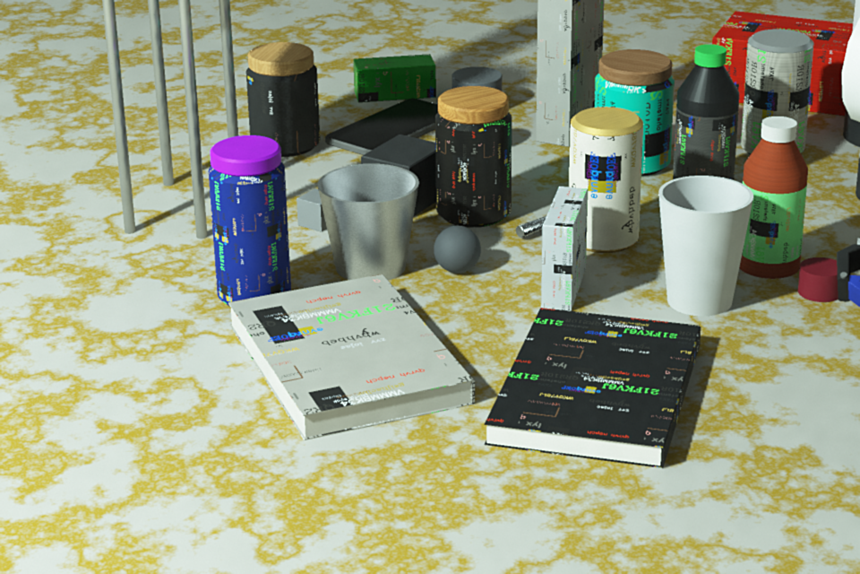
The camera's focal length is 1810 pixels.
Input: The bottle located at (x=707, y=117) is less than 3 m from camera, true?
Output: Yes
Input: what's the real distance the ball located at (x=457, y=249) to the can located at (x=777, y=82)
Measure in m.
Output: 0.43
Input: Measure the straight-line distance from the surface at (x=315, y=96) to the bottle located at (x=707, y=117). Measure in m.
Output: 0.41
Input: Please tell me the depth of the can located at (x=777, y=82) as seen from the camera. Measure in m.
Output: 1.83
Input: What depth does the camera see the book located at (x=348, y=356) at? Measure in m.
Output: 1.46
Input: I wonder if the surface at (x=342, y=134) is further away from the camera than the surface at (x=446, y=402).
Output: Yes
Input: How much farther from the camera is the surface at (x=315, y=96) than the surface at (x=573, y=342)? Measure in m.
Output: 0.41
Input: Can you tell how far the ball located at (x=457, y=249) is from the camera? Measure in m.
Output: 1.61
